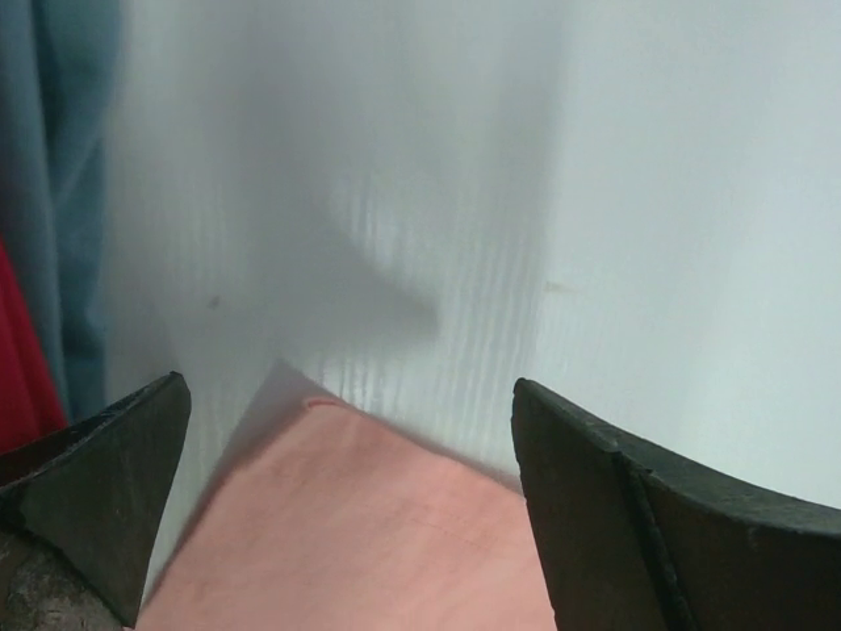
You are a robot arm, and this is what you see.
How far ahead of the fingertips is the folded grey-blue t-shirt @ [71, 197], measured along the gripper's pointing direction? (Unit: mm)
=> 21 millimeters
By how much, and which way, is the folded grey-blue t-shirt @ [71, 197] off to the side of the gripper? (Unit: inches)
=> 2.4 inches left
